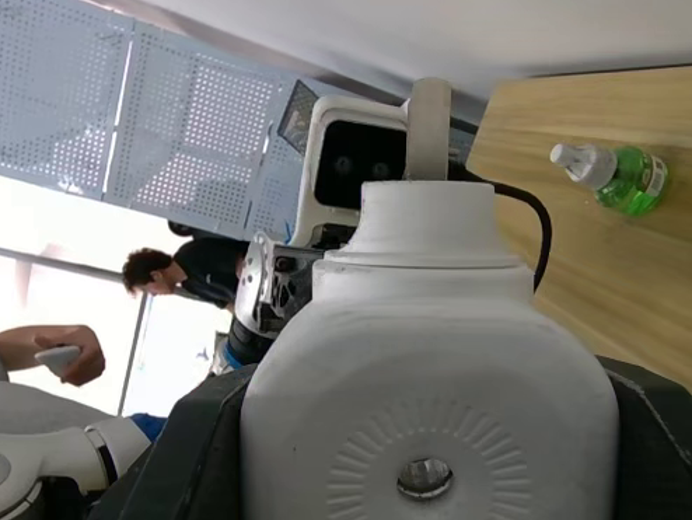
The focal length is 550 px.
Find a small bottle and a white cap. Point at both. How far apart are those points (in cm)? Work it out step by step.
Small bottle: pixel (626, 178), depth ~ 36.9 cm
White cap: pixel (589, 164), depth ~ 36.8 cm
Gap across the image ~ 2.8 cm
Depth gap = 36.9 - 36.8 = 0.1 cm
Straight-line distance = sqrt(gap across the image**2 + depth gap**2) = sqrt(2.8**2 + 0.1**2) = 2.8 cm
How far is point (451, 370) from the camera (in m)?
0.07
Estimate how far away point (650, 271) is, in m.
0.36
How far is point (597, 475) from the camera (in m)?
0.08
